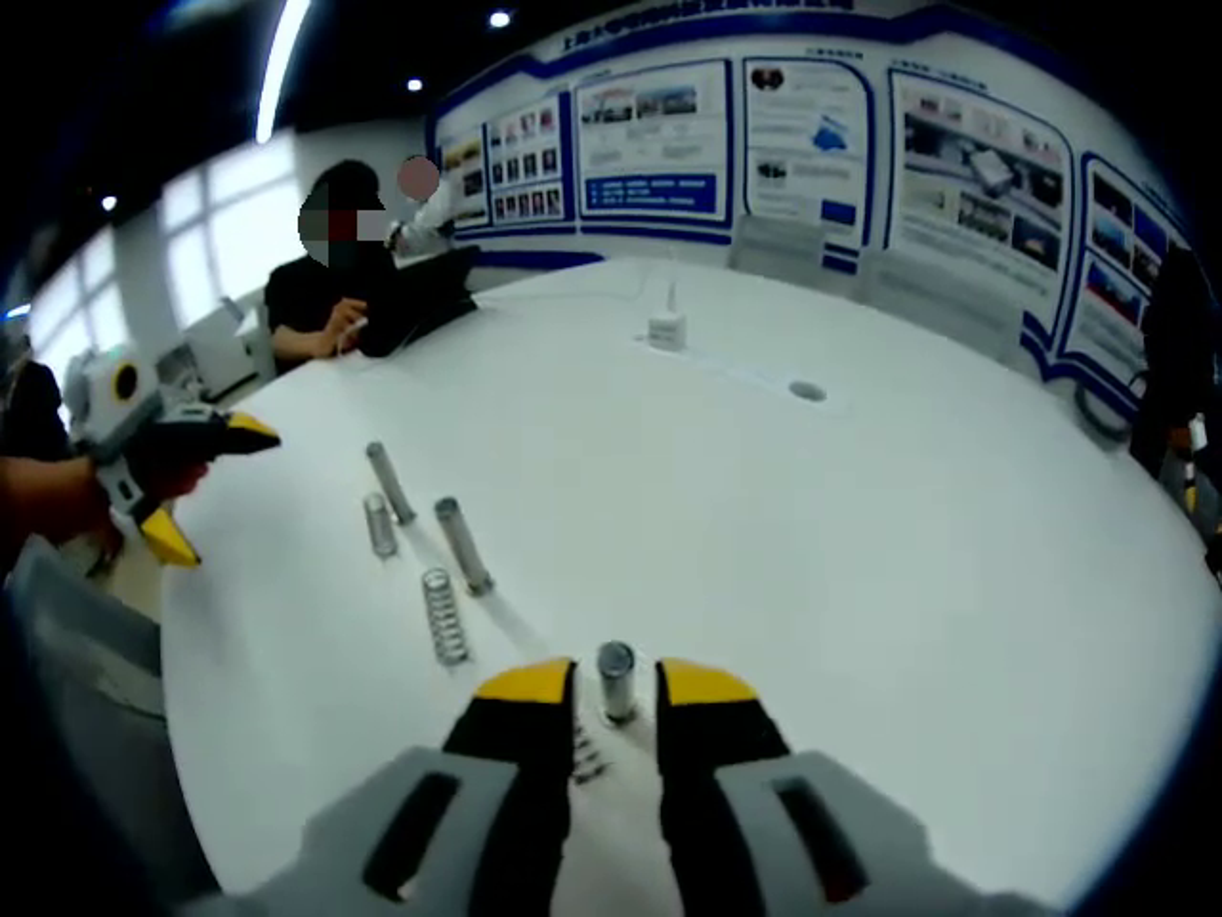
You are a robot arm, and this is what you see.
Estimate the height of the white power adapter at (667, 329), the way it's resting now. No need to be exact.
42 millimeters
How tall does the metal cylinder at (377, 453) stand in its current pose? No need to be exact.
56 millimeters
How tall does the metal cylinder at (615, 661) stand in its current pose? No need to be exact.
57 millimeters
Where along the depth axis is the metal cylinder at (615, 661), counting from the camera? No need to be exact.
109 millimeters
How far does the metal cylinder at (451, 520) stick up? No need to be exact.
56 millimeters
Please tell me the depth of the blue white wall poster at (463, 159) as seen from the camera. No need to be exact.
2826 millimeters
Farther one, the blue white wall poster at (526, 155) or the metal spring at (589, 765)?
the blue white wall poster
